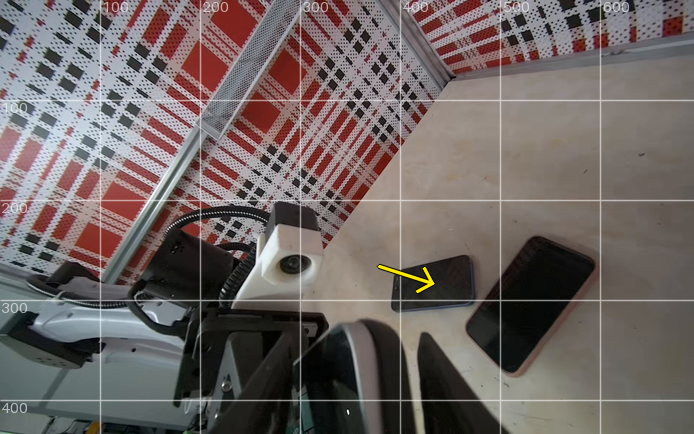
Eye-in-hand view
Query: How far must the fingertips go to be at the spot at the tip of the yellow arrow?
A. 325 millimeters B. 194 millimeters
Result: A
